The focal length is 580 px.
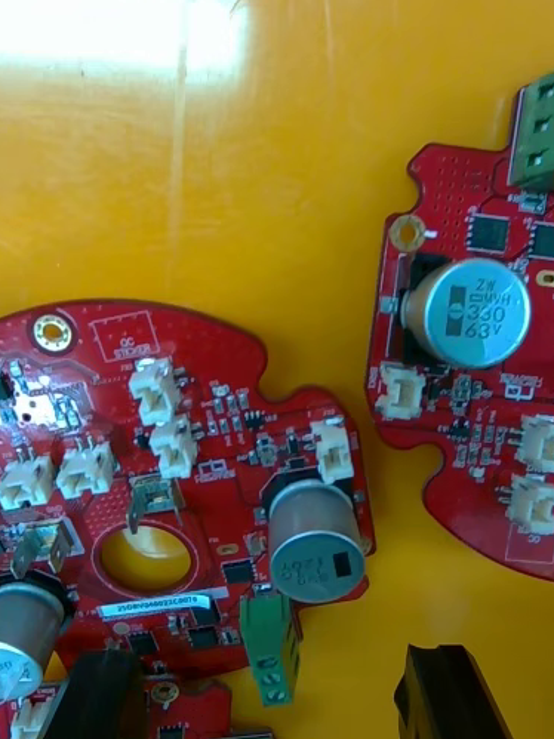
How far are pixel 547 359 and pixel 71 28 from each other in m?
0.10

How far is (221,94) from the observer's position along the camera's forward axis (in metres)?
0.10

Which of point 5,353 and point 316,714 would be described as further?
point 316,714

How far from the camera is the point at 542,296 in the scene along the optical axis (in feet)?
0.33

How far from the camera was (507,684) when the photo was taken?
0.13 meters

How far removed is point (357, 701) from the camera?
13.3cm

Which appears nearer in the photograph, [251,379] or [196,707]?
[251,379]

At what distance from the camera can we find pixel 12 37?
0.10 meters

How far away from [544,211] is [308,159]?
40 mm

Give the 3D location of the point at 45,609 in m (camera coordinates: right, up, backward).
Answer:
(-0.046, -0.047, -0.112)

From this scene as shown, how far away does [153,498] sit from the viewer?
108 millimetres

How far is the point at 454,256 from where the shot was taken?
0.10 m

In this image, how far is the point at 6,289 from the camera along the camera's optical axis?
0.347 ft

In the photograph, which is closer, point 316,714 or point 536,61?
point 536,61

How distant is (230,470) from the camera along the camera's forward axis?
0.10 metres

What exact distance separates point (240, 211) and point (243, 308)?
0.68 inches

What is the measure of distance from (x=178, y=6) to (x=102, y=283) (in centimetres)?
4.7

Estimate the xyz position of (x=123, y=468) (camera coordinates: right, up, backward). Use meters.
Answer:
(-0.028, -0.018, -0.105)

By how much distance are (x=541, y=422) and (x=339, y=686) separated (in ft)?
0.26

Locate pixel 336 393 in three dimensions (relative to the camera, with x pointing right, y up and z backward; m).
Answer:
(0.011, -0.005, -0.112)
